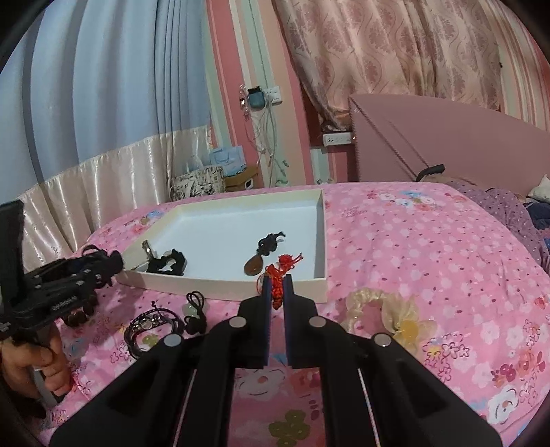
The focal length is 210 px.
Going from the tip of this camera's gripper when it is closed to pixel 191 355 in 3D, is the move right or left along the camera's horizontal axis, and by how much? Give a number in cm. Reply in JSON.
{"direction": "left", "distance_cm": 3.1}

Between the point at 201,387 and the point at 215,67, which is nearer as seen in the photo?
the point at 201,387

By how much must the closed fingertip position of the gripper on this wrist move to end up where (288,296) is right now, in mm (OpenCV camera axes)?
(5, -4, -34)

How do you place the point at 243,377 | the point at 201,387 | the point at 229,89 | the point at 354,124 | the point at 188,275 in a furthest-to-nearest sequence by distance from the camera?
the point at 229,89 > the point at 354,124 > the point at 188,275 > the point at 243,377 > the point at 201,387

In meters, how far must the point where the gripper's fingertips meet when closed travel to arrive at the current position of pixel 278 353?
0.074

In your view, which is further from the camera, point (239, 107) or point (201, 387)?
point (239, 107)

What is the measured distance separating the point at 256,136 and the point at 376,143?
63.2cm

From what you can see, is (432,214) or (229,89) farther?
(229,89)

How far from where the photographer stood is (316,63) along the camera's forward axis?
0.788 metres

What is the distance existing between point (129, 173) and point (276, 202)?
607 millimetres

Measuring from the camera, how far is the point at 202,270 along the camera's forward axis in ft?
0.910

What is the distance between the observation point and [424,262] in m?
0.203

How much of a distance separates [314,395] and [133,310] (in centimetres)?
23.6

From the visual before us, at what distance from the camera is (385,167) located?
88.1 centimetres

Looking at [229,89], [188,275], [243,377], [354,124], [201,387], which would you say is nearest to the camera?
[201,387]

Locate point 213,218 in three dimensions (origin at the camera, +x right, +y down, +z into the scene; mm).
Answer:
(-130, -16, 430)

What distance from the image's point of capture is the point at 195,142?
1100 mm

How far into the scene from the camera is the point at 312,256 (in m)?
0.266

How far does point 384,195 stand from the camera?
0.370 meters

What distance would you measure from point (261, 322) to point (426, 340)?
0.152 m

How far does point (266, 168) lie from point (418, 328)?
1.132 m

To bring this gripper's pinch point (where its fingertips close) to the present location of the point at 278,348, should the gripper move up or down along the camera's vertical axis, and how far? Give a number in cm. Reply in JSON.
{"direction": "down", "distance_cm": 6.7}

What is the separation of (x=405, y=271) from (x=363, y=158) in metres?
0.826

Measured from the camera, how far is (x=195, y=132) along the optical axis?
107.7cm

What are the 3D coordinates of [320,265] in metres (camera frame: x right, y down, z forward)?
(0.053, 0.047, 0.243)

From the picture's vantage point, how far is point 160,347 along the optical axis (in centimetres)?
5.6

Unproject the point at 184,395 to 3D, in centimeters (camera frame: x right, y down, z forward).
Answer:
(-3.0, 5.5, 4.7)
